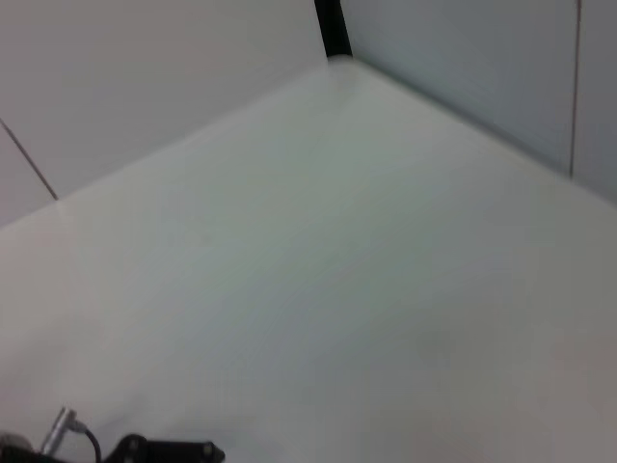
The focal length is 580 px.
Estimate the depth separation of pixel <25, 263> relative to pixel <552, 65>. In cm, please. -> Depth difference is 13.3 cm.
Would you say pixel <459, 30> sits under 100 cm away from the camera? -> yep
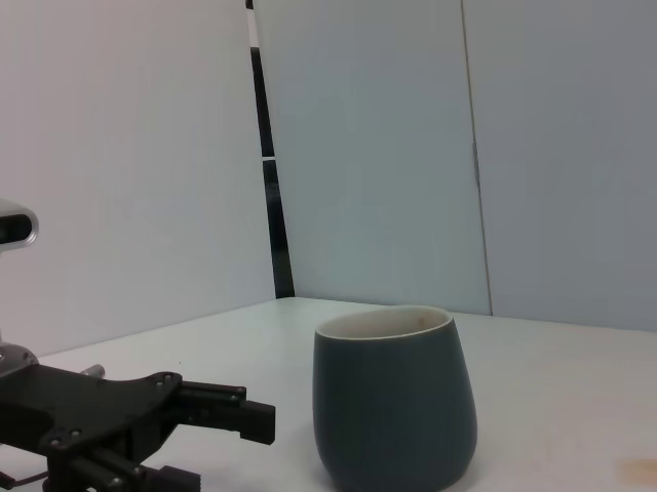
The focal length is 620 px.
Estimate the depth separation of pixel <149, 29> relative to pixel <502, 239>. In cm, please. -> Depth difference is 17.9 cm.
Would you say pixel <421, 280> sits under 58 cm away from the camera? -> nope
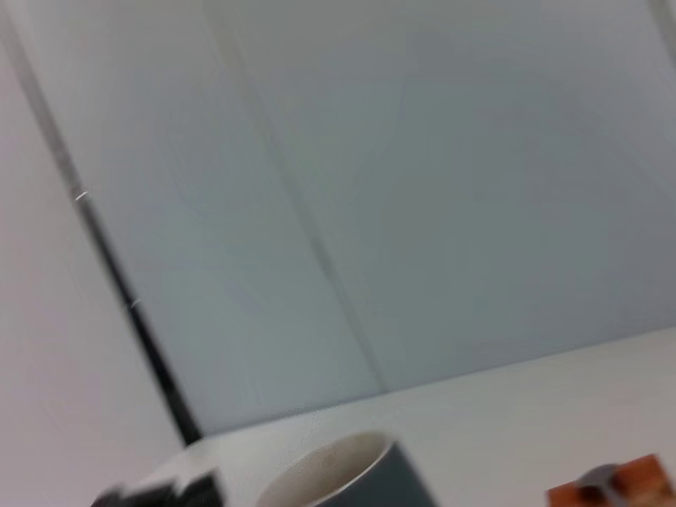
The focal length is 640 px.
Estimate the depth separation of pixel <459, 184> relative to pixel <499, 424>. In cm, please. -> Depth difference is 10.5 cm.
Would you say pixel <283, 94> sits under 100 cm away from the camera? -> yep
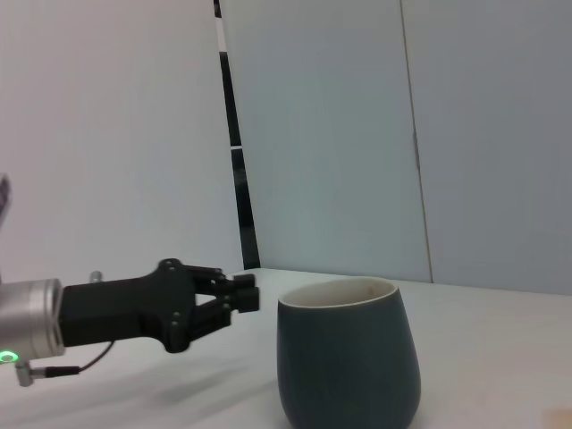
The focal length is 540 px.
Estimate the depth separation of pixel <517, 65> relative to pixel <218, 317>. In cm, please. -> Depth difference is 19.6 cm.
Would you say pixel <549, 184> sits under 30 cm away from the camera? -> nope
